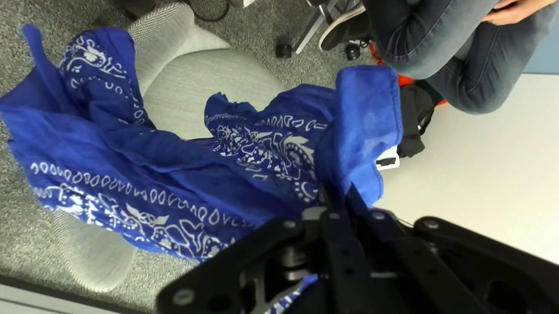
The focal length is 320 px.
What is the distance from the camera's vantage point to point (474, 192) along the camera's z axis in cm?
141.1

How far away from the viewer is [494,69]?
2.968 ft

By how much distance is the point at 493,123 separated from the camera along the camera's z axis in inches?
58.85

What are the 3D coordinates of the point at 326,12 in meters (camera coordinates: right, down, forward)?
(0.172, -0.551, 1.203)

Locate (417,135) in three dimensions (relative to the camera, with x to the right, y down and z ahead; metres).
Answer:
(0.702, -0.122, 1.641)

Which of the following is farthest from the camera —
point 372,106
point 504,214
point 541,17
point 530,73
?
point 530,73

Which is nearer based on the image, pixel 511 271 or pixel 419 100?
pixel 511 271

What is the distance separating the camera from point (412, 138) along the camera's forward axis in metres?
1.630

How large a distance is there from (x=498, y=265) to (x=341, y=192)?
0.223 feet

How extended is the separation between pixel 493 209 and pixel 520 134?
1.166 feet

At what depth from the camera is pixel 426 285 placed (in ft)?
0.269

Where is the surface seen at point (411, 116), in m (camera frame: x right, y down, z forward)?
(0.663, -0.219, 1.628)

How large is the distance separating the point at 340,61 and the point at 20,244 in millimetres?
1440

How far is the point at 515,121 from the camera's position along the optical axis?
56.07 inches

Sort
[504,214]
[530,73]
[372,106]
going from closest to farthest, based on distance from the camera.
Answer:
[372,106] → [504,214] → [530,73]

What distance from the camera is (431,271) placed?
8.8cm

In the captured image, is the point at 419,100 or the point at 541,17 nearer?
the point at 541,17

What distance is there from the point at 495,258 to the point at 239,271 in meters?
0.080

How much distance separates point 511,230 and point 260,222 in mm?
1428

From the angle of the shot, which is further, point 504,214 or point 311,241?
point 504,214

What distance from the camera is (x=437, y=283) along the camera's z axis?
8.2cm

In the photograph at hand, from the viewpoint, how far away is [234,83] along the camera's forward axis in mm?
761
